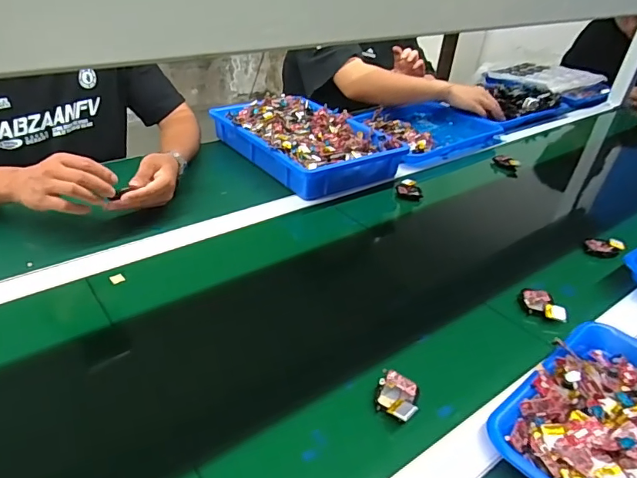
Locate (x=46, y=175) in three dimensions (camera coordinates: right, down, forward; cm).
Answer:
(-36.6, -8.5, 58.1)

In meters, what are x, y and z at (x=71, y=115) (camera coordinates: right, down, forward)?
(-0.466, -0.233, 0.816)

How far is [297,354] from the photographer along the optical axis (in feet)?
5.103

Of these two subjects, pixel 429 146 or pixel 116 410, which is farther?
pixel 429 146

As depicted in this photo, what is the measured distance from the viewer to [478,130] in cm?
112.7

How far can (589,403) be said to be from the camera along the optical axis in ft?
1.569

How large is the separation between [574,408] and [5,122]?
0.896 meters

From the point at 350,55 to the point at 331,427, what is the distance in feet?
3.004

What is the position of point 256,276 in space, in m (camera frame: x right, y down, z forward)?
(-0.191, 0.110, 1.377)

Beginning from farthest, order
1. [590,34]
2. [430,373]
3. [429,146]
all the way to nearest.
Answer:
1. [590,34]
2. [429,146]
3. [430,373]

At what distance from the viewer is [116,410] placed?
83.5 cm

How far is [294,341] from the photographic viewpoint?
155.8 centimetres

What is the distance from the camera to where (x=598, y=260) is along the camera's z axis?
0.760 meters

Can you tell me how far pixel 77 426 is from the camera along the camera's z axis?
0.772m

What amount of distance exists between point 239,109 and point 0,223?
20.62 inches

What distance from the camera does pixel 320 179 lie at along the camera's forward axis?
2.542 feet

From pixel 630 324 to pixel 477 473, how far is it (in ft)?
1.238

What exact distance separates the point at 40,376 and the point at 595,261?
905 millimetres

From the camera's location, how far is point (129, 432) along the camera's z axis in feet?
2.765

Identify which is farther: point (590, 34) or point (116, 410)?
point (590, 34)

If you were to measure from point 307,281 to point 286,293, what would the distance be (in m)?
0.090

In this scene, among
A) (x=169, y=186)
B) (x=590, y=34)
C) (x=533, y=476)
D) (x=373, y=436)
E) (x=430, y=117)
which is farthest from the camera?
(x=590, y=34)
